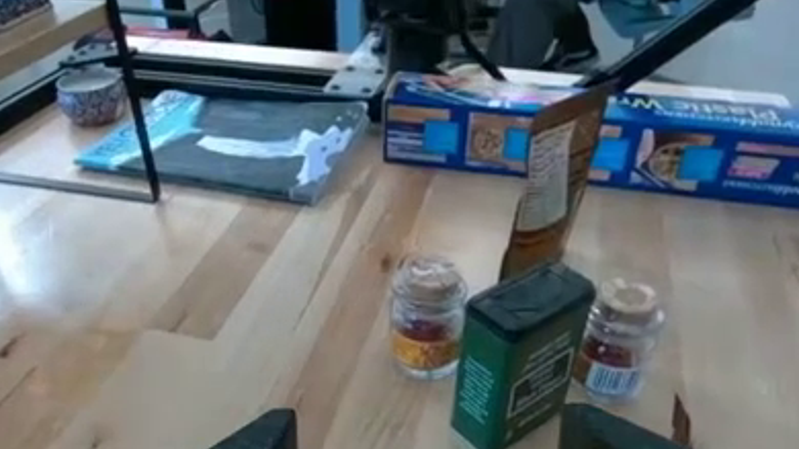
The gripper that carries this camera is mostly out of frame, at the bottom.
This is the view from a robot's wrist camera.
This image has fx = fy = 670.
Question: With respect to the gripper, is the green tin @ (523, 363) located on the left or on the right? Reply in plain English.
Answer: I'm going with right.

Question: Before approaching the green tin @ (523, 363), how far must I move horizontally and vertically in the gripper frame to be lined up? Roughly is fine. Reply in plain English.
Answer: You'd move 6 cm right and 6 cm down.

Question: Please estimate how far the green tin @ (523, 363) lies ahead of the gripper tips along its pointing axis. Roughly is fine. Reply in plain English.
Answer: About 17 cm.

